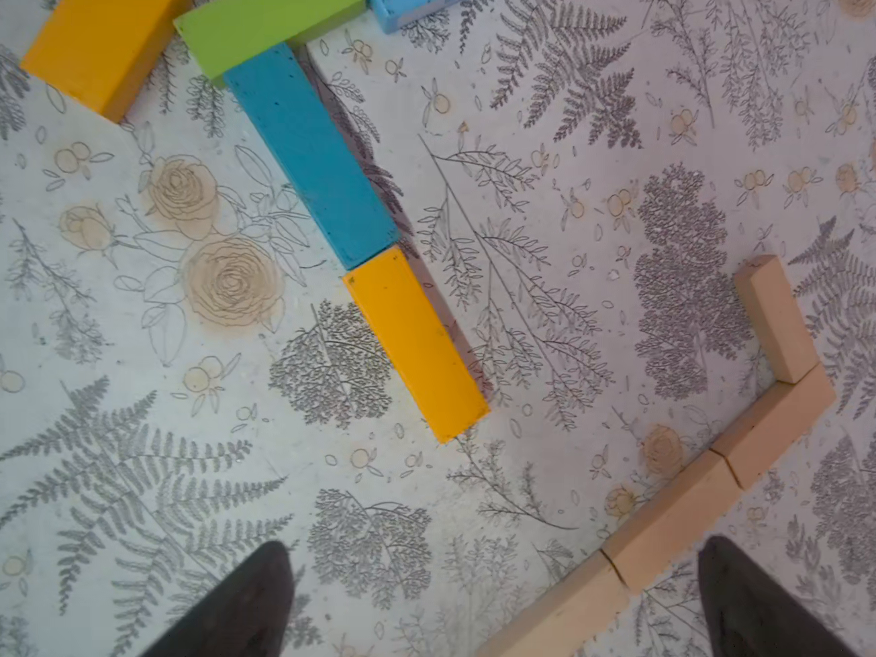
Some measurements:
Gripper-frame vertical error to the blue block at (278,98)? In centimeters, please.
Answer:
7.8 cm up.
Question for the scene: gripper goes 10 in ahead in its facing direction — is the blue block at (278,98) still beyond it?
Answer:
No.
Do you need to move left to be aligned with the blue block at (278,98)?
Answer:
Yes.
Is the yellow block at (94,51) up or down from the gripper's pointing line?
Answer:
Up.
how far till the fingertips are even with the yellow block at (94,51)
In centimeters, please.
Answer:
13.3 cm.
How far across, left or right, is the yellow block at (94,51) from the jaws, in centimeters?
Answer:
15.4 cm to the left.
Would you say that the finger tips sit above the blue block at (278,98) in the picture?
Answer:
No.
